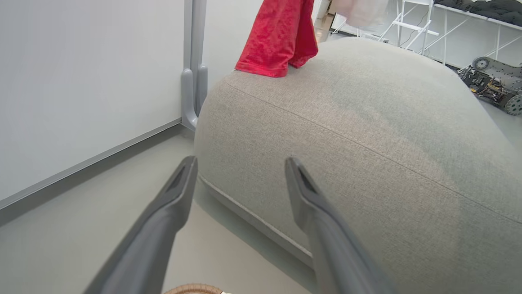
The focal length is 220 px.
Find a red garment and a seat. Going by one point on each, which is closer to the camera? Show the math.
Red garment: at (279, 38), depth: about 36.5 cm
Seat: at (373, 133), depth: about 29.8 cm
Depths: 29.8 < 36.5
Closer: seat
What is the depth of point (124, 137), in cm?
57.6
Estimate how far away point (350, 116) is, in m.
0.32
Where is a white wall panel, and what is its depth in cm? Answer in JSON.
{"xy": [59, 88], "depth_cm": 39.8}
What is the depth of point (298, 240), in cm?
38.5
